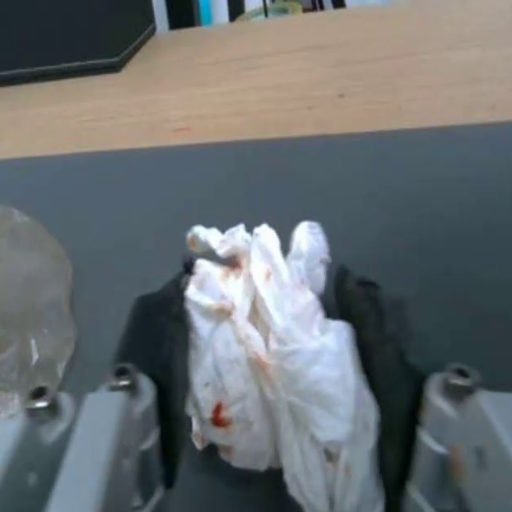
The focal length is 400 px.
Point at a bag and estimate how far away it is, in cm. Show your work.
Position in the image: (319, 418)
Opposite edges: (189, 396), (367, 385)
Size in the image = sqrt((367 - 189)**2 + (396 - 385)**2) = 178 px
True size ~ 4.3 cm
Distance from the camera = focal length * true size / size in the image = 400 * 4.3 / 178 = 9.7 cm
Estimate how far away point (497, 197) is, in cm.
16.7
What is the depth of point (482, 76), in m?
0.258
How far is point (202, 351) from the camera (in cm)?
10.3
